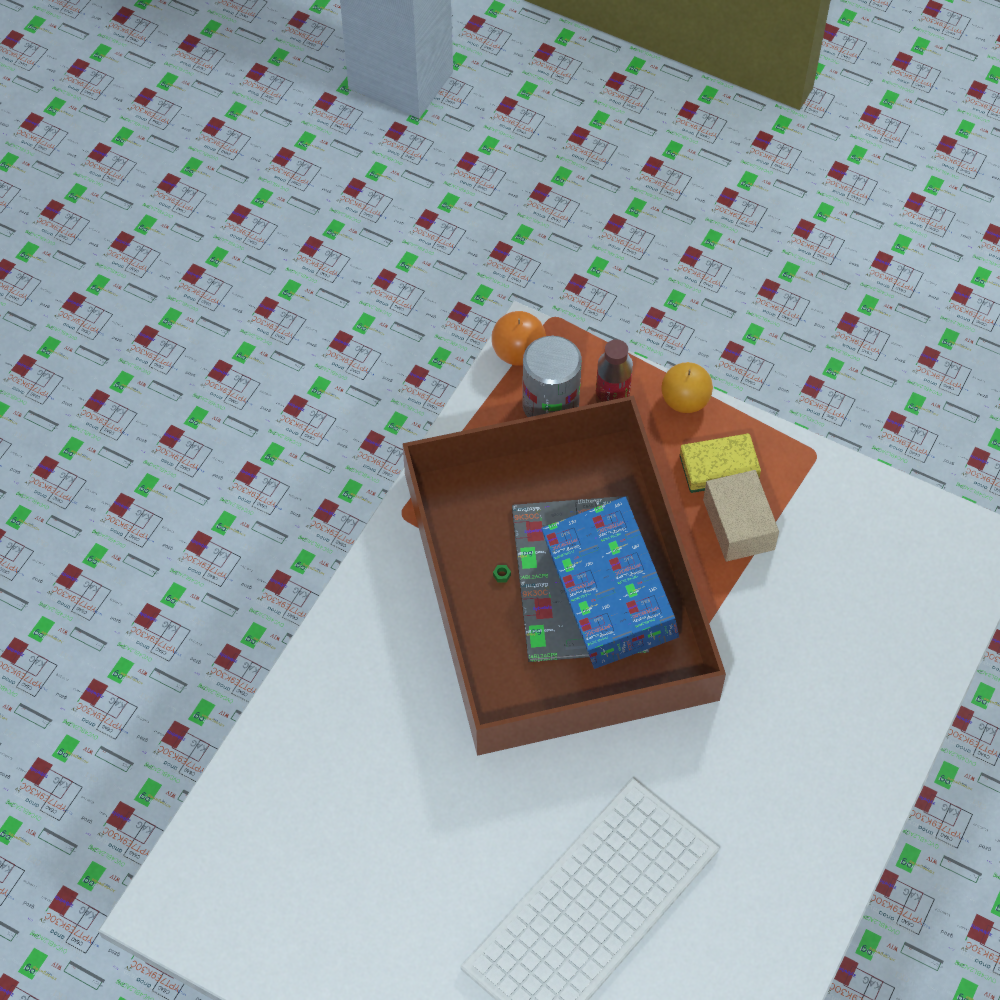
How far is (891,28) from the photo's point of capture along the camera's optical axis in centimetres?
416.4

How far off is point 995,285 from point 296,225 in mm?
1350

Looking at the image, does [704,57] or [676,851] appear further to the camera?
[704,57]

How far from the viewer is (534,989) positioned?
2.22 meters

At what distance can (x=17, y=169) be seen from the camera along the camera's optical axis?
3977 millimetres

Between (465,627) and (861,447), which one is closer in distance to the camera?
(465,627)

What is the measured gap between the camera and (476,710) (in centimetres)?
240.4

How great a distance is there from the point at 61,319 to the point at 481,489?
151.2cm

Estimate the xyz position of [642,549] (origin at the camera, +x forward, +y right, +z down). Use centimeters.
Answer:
(241.2, 17.1, 5.9)

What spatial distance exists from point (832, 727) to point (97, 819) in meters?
1.41

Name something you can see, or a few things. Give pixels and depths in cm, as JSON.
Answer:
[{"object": "sponge", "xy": [717, 459], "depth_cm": 255.4}, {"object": "can", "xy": [551, 376], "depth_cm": 251.6}]

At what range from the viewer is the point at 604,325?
149.11 inches

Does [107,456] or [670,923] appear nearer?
[670,923]

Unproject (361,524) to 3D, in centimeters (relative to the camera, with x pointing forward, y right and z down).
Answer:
(357.1, -24.6, 4.4)

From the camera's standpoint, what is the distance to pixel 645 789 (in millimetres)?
2342

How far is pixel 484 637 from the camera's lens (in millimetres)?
2453

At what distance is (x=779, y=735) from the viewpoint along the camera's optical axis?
7.846 ft

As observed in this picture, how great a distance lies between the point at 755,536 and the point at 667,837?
15.69 inches
